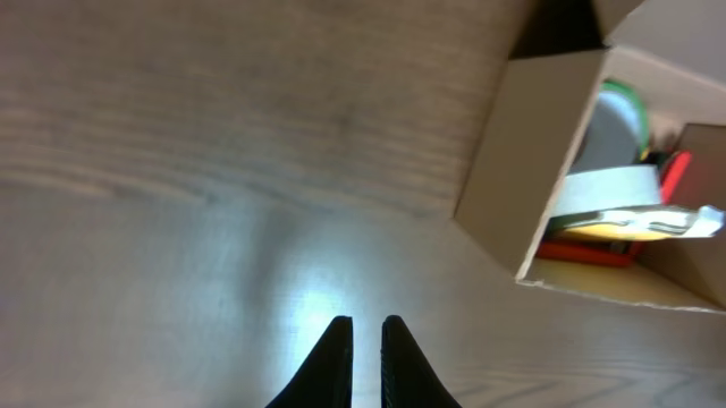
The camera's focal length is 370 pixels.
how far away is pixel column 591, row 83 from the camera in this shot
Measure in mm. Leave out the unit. 193
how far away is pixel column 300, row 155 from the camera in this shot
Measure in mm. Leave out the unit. 278
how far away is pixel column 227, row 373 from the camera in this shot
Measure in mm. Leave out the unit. 326
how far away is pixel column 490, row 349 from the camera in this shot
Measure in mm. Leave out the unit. 373
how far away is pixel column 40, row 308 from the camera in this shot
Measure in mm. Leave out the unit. 279
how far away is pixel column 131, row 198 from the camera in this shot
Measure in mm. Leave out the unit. 267
